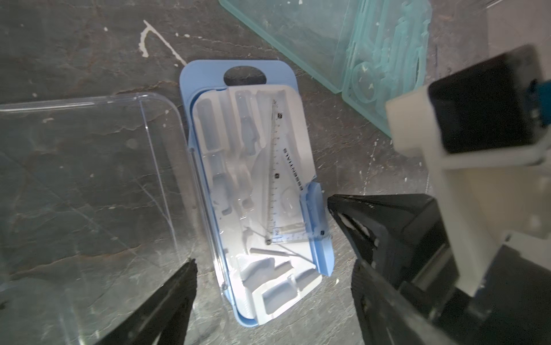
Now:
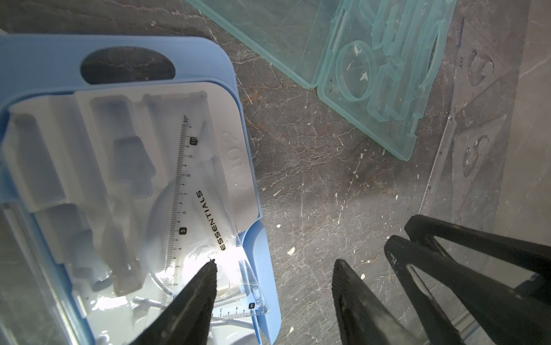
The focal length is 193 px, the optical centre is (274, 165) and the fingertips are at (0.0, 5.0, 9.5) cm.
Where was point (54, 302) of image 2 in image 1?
[206, 219]
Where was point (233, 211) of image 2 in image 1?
[301, 168]
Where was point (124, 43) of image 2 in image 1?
[242, 64]
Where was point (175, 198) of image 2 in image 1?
[271, 154]
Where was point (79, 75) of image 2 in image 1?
[223, 81]
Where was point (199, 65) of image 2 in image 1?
[279, 75]
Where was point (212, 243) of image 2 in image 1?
[293, 186]
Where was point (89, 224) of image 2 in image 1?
[227, 167]
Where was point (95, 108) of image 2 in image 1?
[236, 97]
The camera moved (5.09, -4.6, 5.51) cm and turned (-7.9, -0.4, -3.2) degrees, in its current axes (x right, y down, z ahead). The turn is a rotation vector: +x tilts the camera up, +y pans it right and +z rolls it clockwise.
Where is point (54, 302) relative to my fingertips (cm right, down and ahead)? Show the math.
Match in image 1: (206, 219)
Lens distortion: small
Without the rotation = (206, 219) rotated by (7.9, 0.4, 3.2) degrees = (207, 187)
Disparity in x = 207 - 54 = 153 px
Pixels from centre = 207 - 274 = -67 px
Depth = (focal length * move right - pixels from centre * move ahead) / disparity = (193 * 5.09 - (-67) * 5.51) / 153 = (982.37 - (-369.17)) / 153 = 1351.54 / 153 = 8.8 cm
Right of the camera ≈ -10.1 cm
Down from the camera ≈ 5.9 cm
From the fingertips = (right, down, depth) - fingertips = (-10.1, 5.9, 8.8) - (0.0, 5.0, 9.5) = (-10.1, 0.9, -0.7) cm
Between the fingers? no
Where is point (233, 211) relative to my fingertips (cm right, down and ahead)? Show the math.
Match in image 1: (301, 168)
Lens distortion: small
Without the rotation = (301, 168) rotated by (7.9, 0.4, 3.2) degrees = (303, 143)
Disparity in x = 303 - 233 = 70 px
Pixels from centre = 303 - 274 = 29 px
Depth = (focal length * move right - pixels from centre * move ahead) / disparity = (193 * 5.09 - 29 * 5.51) / 70 = (982.37 - 159.79) / 70 = 822.58 / 70 = 11.8 cm
Right of the camera ≈ -2.5 cm
Down from the camera ≈ 2.6 cm
From the fingertips = (right, down, depth) - fingertips = (-2.5, 2.6, 11.8) - (0.0, 5.0, 9.5) = (-2.5, -2.4, 2.3) cm
Between the fingers? no
